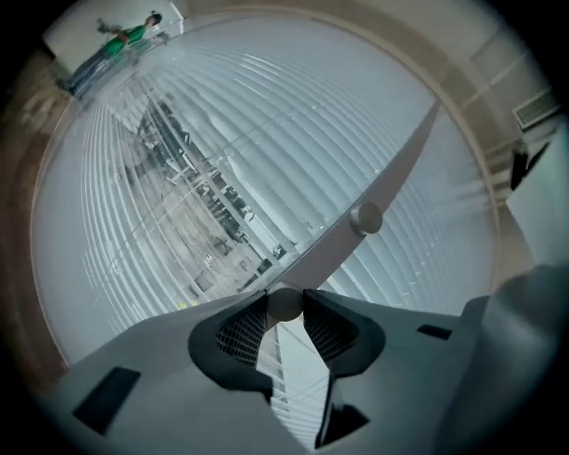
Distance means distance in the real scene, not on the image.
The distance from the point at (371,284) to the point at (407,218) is 11.6 cm.
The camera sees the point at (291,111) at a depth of 15.2 cm.
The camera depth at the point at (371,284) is 15.2 cm.
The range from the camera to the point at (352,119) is 15.8 cm.
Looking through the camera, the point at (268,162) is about 14.3 cm away.
